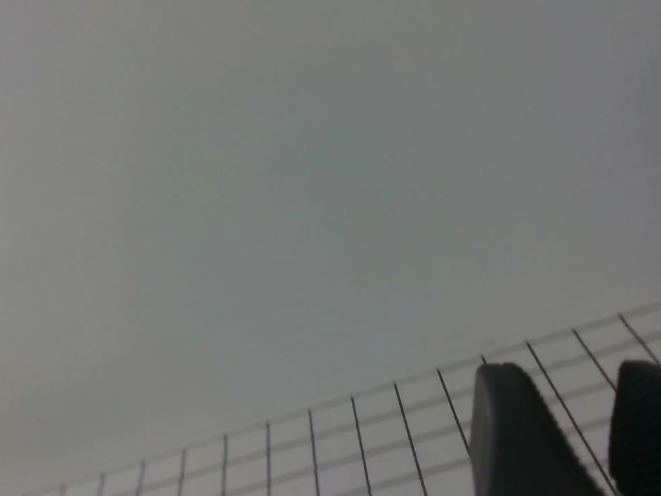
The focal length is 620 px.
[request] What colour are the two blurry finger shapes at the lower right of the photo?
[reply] Black or very dark
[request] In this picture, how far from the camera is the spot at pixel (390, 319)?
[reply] 0.631 meters
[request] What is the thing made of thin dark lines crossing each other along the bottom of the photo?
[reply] It is a grid of lines on a pale surface.
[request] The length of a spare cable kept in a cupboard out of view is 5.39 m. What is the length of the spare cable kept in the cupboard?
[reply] 5.39 m
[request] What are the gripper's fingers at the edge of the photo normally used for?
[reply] They are used for grasping and holding objects.
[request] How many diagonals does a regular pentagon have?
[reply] Five
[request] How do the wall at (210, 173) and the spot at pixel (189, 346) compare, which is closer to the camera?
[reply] the wall at (210, 173)
